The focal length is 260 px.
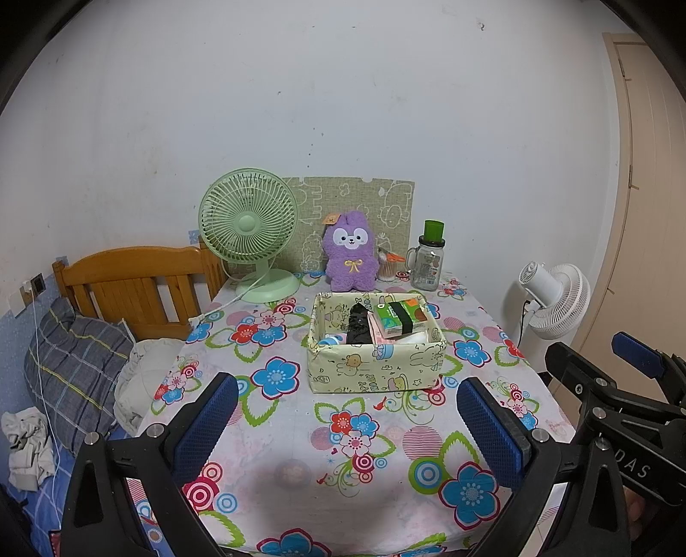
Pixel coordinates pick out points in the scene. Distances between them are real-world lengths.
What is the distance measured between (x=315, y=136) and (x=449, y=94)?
0.423 metres

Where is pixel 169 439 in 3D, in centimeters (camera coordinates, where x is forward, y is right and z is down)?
(6.1, -5.5, 4.4)

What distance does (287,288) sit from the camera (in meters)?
0.666

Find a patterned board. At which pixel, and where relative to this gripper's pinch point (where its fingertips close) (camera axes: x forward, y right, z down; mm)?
[386,201], offset (586, 117, -320)

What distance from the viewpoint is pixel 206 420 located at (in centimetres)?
8.0

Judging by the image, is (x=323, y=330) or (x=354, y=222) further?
(x=354, y=222)

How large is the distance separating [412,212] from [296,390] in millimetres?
597

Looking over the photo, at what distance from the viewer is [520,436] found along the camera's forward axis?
2.49 inches

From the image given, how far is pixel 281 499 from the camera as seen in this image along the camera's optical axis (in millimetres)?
237

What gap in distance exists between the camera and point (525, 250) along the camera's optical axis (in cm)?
81.3

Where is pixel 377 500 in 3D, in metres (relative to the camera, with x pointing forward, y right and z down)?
(0.241, 0.037, 0.234)

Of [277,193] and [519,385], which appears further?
[277,193]

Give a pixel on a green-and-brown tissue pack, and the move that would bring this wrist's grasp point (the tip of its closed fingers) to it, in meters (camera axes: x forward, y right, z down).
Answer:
[401, 319], offset (0.259, 0.084, -0.006)

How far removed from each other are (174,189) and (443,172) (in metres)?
0.811

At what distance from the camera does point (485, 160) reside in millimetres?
657

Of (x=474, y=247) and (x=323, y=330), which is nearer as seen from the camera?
(x=323, y=330)

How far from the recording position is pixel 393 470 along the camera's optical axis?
27.8 centimetres

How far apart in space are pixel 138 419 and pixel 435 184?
99.4 cm

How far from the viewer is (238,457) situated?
0.281m
